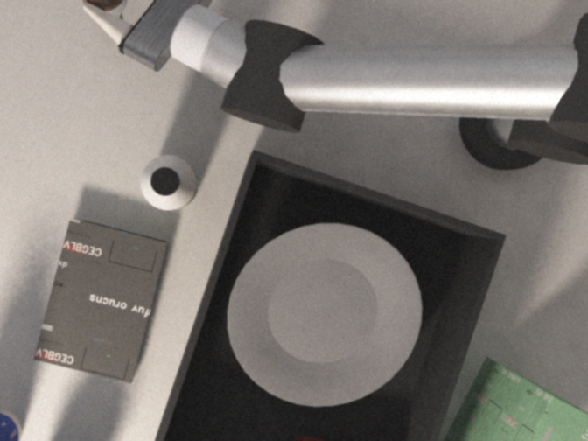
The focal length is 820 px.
The real-world distance between the bottle seen at 169,183 and the book seen at 101,300 is approximately 225 mm.
The real-world distance between the plate seen at 324,314 and pixel 417,255 is approximately 149 mm.
The real-world distance between pixel 129,234 and pixel 200,375 is approximately 200 mm.
The real-world distance between pixel 407,360 and pixel 296,38 is approximately 440 mm.
The real-world distance between pixel 237,124 and pixel 424,200 is approximately 255 mm.
The camera's distance to the bottle seen at 169,183 comes out to 836 mm.
The camera is separated from the plate seen at 324,314 by 986 mm.
